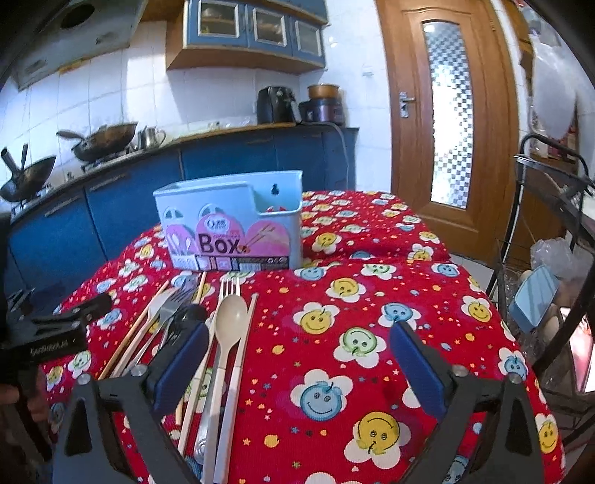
The spot at (229, 252) and the spot at (378, 86) differ in depth, and the closer of them is the spot at (229, 252).
From the lens, the spot at (280, 292) is about 23 cm away.
Looking at the spot at (284, 267) and the spot at (318, 150), the camera sits closer to the spot at (284, 267).
Seen from the camera, the spot at (285, 96) lies at a depth of 112 cm.
The camera sees the spot at (489, 202) at a depth of 100 cm.
